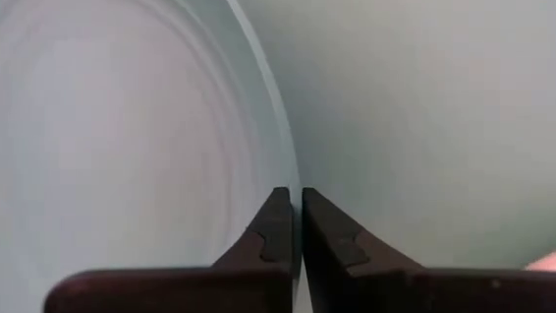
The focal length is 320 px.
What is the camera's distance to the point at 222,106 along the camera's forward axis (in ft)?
0.44

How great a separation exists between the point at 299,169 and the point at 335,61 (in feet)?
0.17

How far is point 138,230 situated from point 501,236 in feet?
0.51

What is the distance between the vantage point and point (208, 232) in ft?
0.45

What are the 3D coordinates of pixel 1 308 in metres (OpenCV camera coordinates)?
(-0.152, 0.083, 0.166)

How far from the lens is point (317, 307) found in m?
0.08

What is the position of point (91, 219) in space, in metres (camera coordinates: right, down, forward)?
(-0.093, 0.031, 0.153)

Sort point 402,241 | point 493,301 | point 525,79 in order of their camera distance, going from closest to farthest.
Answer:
point 493,301 < point 525,79 < point 402,241

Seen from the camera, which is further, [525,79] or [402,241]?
[402,241]

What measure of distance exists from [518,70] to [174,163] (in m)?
0.14

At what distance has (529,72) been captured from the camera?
118mm

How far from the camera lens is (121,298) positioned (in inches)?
1.34

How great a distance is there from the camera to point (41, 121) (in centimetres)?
15.5

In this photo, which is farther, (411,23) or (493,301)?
(411,23)

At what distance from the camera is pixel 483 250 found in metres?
0.13

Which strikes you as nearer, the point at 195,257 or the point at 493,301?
the point at 493,301

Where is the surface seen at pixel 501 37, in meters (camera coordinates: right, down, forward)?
(0.082, -0.043, 0.119)

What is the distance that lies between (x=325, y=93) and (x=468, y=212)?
75mm

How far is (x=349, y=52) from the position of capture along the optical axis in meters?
0.14

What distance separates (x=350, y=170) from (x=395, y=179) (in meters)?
0.02

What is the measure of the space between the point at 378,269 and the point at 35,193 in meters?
0.18

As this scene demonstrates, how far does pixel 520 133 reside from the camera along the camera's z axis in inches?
4.79

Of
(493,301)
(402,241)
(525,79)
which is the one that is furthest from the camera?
(402,241)
